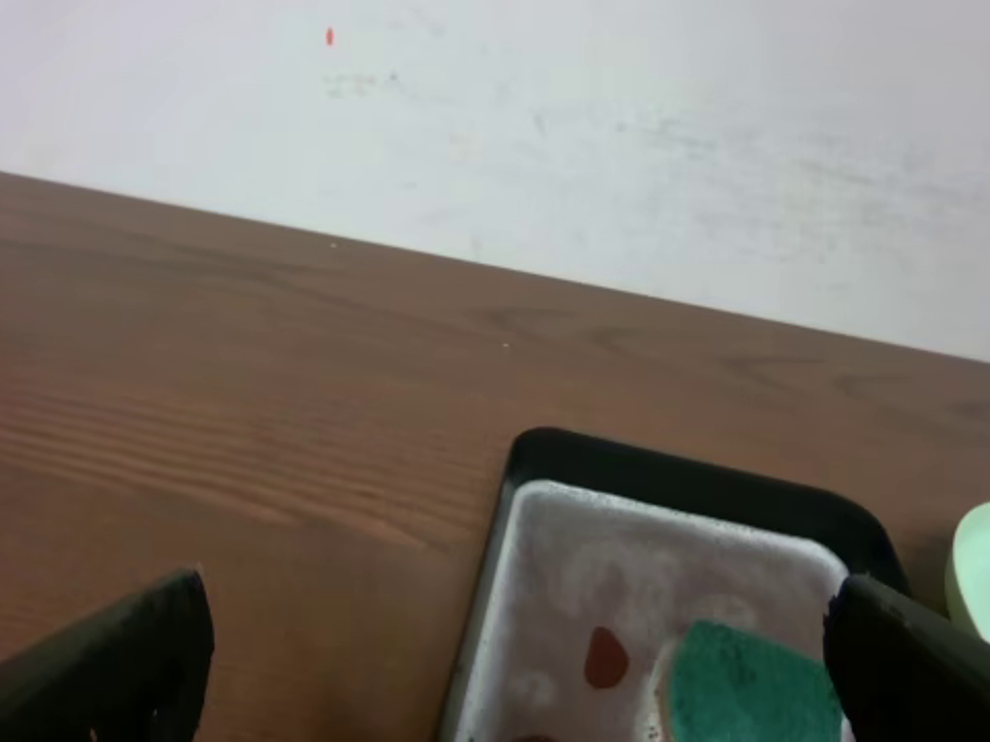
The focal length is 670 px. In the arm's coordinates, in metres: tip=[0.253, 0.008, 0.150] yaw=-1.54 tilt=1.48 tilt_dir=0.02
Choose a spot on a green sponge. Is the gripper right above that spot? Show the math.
Green sponge: at (747, 691)
Where the gripper would land: below the picture
Error right in the picture ≈ 0.110 m
Error up in the picture ≈ 0.084 m
Picture right, in the arm's axes = (cos(yaw), sin(yaw)) = (cos(-1.54), sin(-1.54)) = (0.031, -1.000)
Picture up, in the arm's axes = (-sin(yaw), cos(yaw)) = (1.000, 0.031)
Move = error right * picture right + error up * picture up = 0.110 * (0.031, -1.000) + 0.084 * (1.000, 0.031) = (0.087, -0.107) m
Target = tip + move = (0.253, 0.008) + (0.087, -0.107) = (0.340, -0.099) m
Distance to move = sqrt(0.087^2 + (-0.107)^2) = 0.138 m
Lined up (within 0.02 m)? 0.138 >= 0.02, so no
